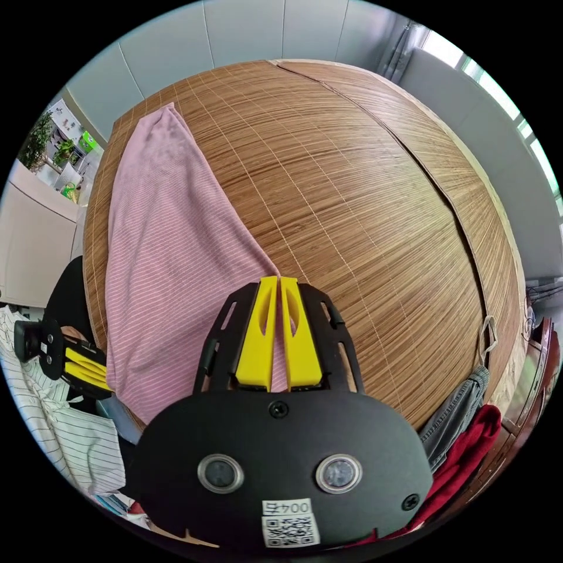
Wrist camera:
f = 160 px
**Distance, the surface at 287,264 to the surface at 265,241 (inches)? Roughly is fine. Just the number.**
2

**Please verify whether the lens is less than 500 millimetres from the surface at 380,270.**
Yes.

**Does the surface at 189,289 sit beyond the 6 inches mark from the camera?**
Yes.

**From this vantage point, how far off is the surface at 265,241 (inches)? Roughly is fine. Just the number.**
10

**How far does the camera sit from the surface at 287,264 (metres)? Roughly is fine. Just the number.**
0.25

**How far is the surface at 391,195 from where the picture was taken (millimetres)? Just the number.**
282

